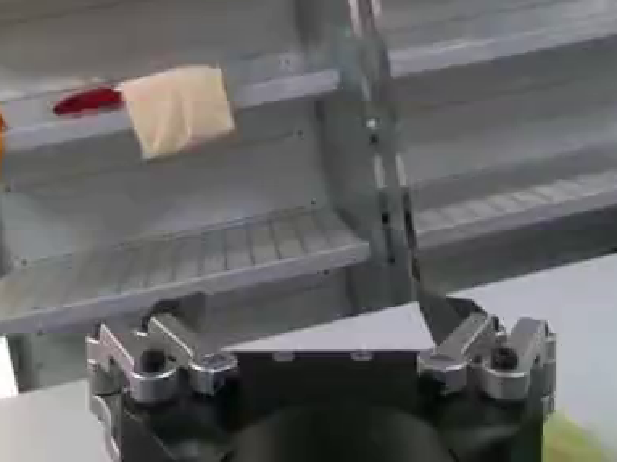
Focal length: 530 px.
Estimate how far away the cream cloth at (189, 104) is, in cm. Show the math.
True size ≈ 19.1 cm
Opposite edges: (133, 123), (226, 92)
Size in pixels = sqrt((226 - 133)^2 + (123 - 92)^2) = 98 px
Distance from the camera = focal length * true size / size in pixels = 530 * 19.1 / 98 = 103.3 cm
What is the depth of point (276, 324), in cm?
147.9
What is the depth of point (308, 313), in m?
1.484
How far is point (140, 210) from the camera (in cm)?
142.5
